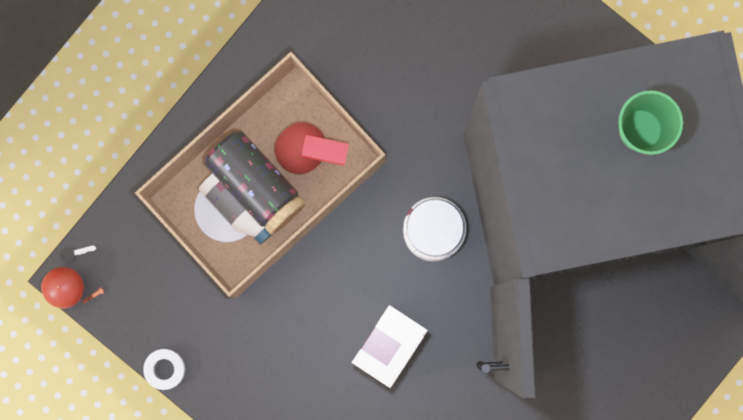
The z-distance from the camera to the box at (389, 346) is 2.5 meters.
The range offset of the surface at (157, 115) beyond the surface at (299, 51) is 0.6 meters.
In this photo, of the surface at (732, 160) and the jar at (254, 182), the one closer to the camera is the surface at (732, 160).
